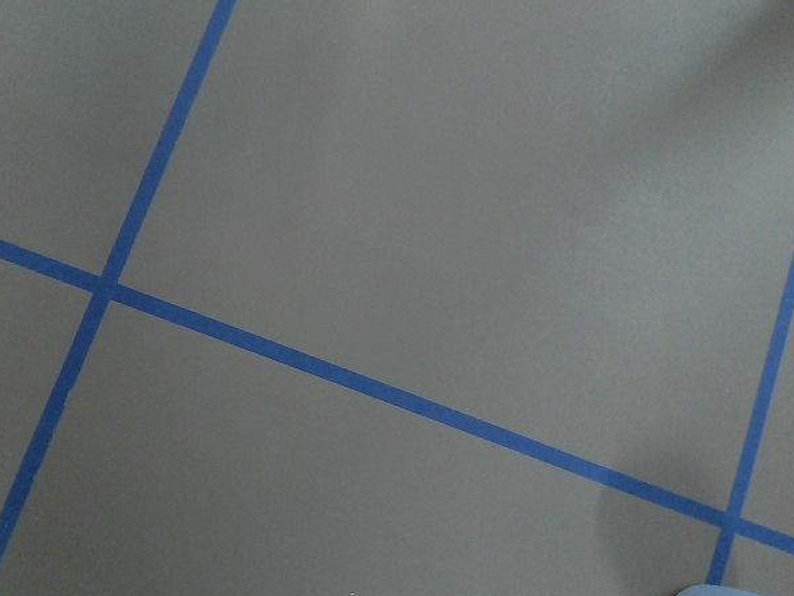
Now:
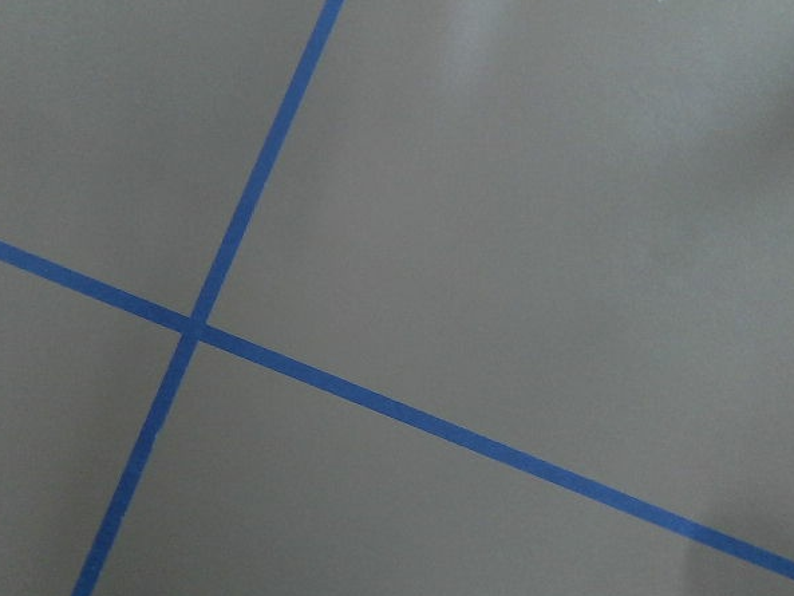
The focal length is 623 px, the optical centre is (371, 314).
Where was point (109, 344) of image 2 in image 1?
[19, 304]
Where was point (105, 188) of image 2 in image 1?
[13, 148]
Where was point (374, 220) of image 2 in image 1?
[286, 176]
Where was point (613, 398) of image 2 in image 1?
[526, 348]
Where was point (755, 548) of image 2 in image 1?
[667, 492]
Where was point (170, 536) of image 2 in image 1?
[84, 493]
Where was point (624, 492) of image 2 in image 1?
[538, 440]
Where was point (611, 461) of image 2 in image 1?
[524, 410]
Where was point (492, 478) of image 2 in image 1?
[406, 429]
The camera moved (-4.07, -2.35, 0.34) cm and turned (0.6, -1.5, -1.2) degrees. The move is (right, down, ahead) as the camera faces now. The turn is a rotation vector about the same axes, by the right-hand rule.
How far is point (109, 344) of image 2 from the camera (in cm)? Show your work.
Match in image 1: (19, 304)
Lens distortion: small
Without the rotation = (19, 304) rotated by (-0.6, 1.5, 1.2) degrees = (40, 304)
Disparity in x = 40 - 109 = -69 px
Pixels from centre = 40 - 371 = -331 px
Depth = (focal length * move right - pixels from centre * move ahead) / disparity = (623 * (-4.07) - (-331) * 0.34) / (-69) = (-2535.61 - (-112.54)) / (-69) = -2423.07 / (-69) = 35.1 cm
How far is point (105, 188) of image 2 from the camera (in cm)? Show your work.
Match in image 1: (13, 148)
Lens distortion: small
Without the rotation = (13, 148) rotated by (-0.6, 1.5, 1.2) degrees = (39, 150)
Disparity in x = 39 - 105 = -66 px
Pixels from centre = 39 - 371 = -332 px
Depth = (focal length * move right - pixels from centre * move ahead) / disparity = (623 * (-4.07) - (-332) * 0.34) / (-66) = (-2535.61 - (-112.88)) / (-66) = -2422.73 / (-66) = 36.7 cm
